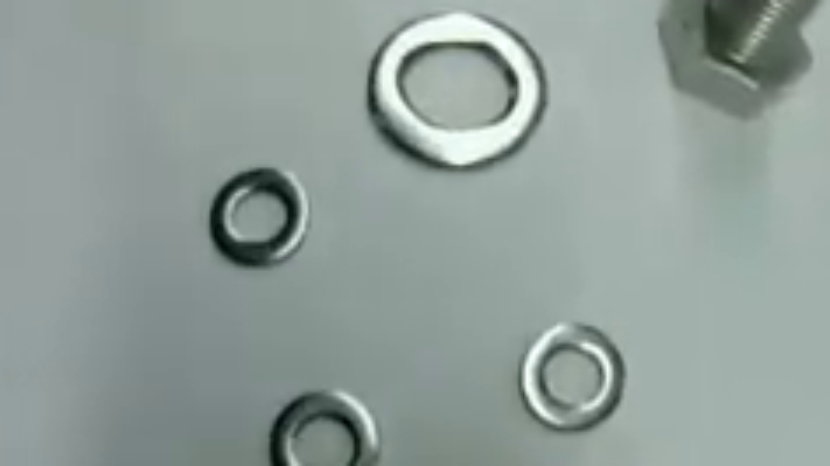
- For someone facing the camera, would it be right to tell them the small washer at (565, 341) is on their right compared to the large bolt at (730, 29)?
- Yes
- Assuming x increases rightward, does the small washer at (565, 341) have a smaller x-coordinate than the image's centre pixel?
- No
